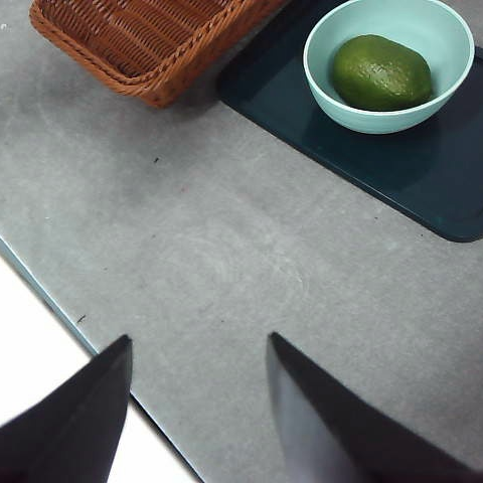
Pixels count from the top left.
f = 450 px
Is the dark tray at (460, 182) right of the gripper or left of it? Right, judging by the image.
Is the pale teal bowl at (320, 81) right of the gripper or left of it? Right, judging by the image.
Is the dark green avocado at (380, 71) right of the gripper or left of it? Right, judging by the image.
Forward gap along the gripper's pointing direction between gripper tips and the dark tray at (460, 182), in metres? About 0.234 metres, forward only.
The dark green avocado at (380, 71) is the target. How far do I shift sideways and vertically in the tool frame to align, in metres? Move the gripper 0.138 metres to the right and 0.066 metres up.
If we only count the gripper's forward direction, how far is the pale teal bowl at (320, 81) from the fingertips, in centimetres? 29.1 centimetres from the fingertips.
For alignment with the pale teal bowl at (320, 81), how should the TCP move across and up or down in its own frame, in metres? The in-plane displacement from the gripper axis to the pale teal bowl at (320, 81) amounts to 0.101 metres to the right and 0.059 metres up.
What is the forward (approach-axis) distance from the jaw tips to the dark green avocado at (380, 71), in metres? 0.262 metres from the fingertips.
